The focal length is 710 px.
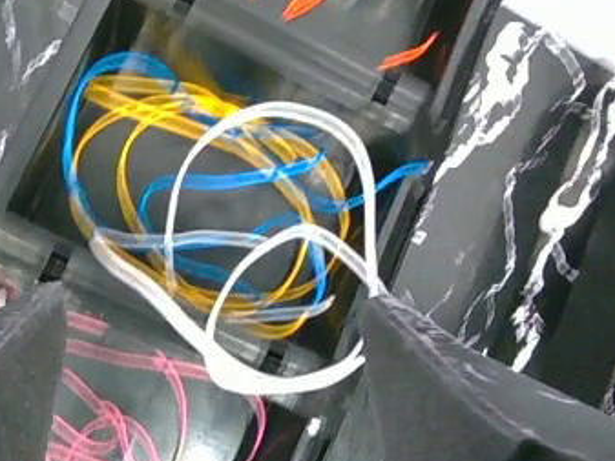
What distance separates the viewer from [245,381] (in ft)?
0.865

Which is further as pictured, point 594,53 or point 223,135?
point 594,53

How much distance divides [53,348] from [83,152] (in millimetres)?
217

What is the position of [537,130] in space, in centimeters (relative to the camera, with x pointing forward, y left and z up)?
(41.6, -12.8, 5.7)

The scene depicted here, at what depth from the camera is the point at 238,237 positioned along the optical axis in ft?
1.140

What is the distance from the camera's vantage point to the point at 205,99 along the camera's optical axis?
1.101ft

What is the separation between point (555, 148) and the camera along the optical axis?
418mm

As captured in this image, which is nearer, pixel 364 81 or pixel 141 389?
pixel 364 81

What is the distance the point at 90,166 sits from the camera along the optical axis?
33.3 centimetres

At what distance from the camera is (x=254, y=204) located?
1.167 ft

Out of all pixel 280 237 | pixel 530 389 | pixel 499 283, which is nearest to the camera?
pixel 530 389

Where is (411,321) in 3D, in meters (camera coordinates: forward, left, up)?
(0.127, -0.018, -0.016)

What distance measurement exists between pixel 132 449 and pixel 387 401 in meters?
0.223

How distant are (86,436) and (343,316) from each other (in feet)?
0.429

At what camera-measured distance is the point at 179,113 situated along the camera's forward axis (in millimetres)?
338

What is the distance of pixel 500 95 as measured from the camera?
0.410 m

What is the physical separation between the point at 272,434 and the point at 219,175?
0.126 metres

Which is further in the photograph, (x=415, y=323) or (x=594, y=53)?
(x=594, y=53)

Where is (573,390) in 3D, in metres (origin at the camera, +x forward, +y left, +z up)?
(0.346, -0.122, -0.074)

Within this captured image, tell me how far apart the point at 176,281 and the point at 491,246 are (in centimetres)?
17.5

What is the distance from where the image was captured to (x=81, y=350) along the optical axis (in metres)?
0.323

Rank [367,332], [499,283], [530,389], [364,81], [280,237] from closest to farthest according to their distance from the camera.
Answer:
1. [530,389]
2. [367,332]
3. [364,81]
4. [280,237]
5. [499,283]

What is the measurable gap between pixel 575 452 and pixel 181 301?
0.698 ft
